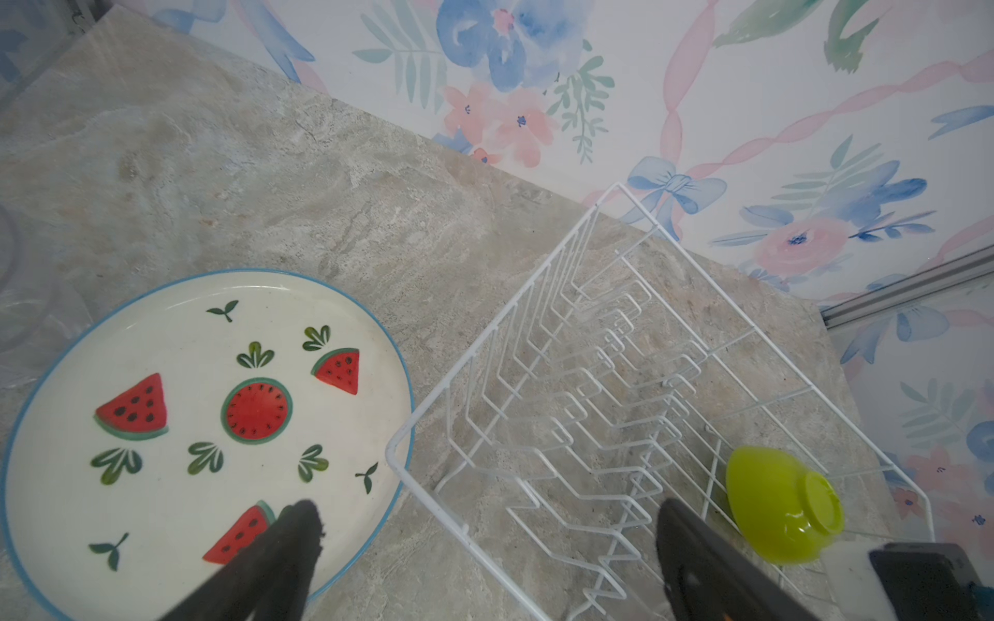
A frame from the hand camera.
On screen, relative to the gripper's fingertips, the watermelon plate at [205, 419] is higher.
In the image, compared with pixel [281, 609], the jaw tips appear higher.
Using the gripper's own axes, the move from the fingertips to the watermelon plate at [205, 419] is 7.0 inches to the left, 2.5 inches down and 4.4 inches forward.
